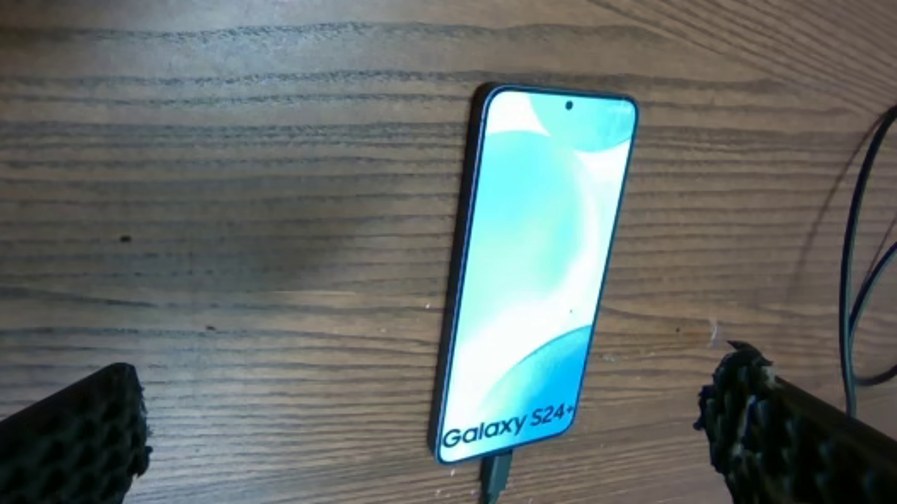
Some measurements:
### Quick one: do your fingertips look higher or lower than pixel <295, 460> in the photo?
higher

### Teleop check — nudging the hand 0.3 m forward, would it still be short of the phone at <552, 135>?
no

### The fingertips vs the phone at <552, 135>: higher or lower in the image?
lower

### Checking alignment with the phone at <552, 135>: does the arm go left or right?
right

